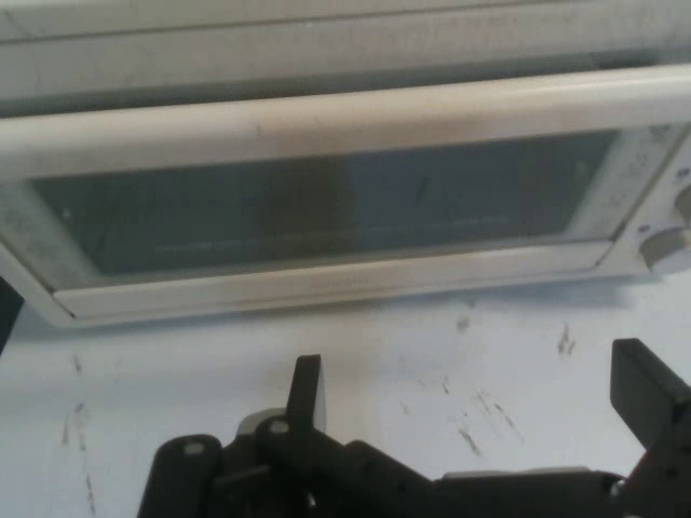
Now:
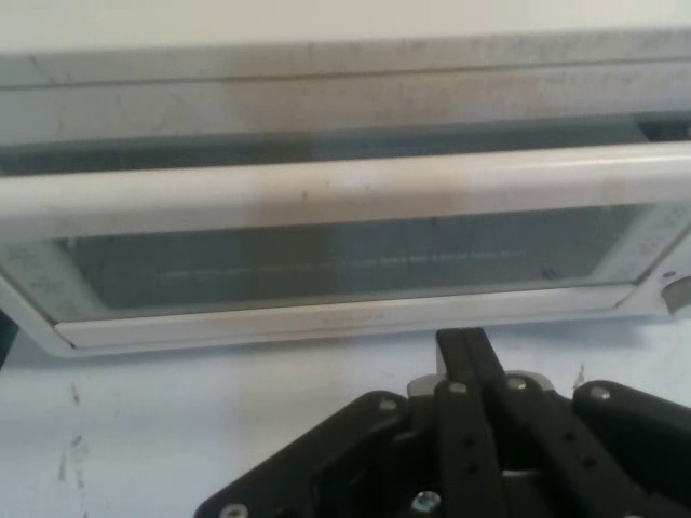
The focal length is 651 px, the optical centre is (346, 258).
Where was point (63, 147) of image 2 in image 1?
[43, 102]
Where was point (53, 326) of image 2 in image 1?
[52, 294]
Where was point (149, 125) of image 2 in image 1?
[121, 77]
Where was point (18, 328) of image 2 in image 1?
[23, 301]
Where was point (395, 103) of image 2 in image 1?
[349, 48]
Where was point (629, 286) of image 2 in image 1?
[606, 242]
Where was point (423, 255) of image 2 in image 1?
[409, 224]
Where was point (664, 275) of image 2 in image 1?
[639, 230]
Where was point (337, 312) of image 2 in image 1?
[322, 275]
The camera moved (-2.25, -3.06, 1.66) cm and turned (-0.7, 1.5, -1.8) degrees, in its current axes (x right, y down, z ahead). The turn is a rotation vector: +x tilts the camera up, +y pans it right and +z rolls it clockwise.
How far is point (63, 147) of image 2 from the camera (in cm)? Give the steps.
Match in image 1: (43, 102)
Lens distortion: small
Corrected for the turn = (43, 102) rotated by (0.7, -1.5, 1.8) degrees = (26, 82)
Disparity in y = 82 - 147 = -65 px
Pixels from centre = 82 - 258 = -176 px
Depth = (focal length × move down - pixels from centre × move ahead) / disparity = (651 × (-3.06) - (-176) × 1.66) / (-65) = (-1992.06 - (-292.16)) / (-65) = -1699.9 / (-65) = 26.2 cm
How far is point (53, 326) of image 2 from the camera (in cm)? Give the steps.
Match in image 1: (52, 294)
Lens distortion: small
Corrected for the turn = (52, 294) rotated by (0.7, -1.5, 1.8) degrees = (31, 277)
Disparity in y = 277 - 326 = -49 px
Pixels from centre = 277 - 258 = 19 px
Depth = (focal length × move down - pixels from centre × move ahead) / disparity = (651 × (-3.06) - 19 × 1.66) / (-49) = (-1992.06 - 31.54) / (-49) = -2023.6 / (-49) = 41.3 cm
